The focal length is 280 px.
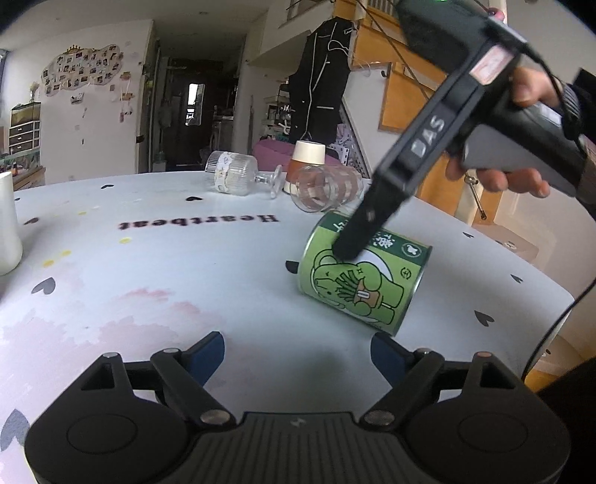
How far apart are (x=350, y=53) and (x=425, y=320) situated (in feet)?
3.621

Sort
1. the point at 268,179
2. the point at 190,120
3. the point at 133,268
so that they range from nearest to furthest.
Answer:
the point at 133,268 < the point at 268,179 < the point at 190,120

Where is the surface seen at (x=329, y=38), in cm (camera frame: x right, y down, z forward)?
(14.4, -101.9, 88.8)

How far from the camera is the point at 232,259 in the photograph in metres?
0.273

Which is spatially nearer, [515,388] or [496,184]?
[515,388]

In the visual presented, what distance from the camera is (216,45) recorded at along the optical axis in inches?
104.62

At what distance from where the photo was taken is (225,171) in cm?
42.4

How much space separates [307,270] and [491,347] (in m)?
0.185

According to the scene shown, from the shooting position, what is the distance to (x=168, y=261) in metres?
0.249

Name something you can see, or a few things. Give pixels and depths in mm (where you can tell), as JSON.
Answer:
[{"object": "green printed cup", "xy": [363, 277], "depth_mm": 178}, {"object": "clear mug", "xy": [324, 188]}, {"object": "orange-and-cream cup", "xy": [307, 158], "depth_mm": 477}, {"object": "white table", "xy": [186, 268], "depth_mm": 245}, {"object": "ribbed glass goblet", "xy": [238, 179]}, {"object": "white cup", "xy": [8, 223]}]

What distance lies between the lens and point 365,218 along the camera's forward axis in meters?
0.144

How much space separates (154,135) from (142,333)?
4140 mm

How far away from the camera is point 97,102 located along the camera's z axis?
1.750 m

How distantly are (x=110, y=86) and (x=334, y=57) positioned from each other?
89.08 inches

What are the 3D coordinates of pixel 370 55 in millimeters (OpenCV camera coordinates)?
(295, -874, 840)

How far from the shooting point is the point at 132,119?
2.020 metres

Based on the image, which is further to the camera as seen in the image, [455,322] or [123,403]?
[455,322]

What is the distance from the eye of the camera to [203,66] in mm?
3370
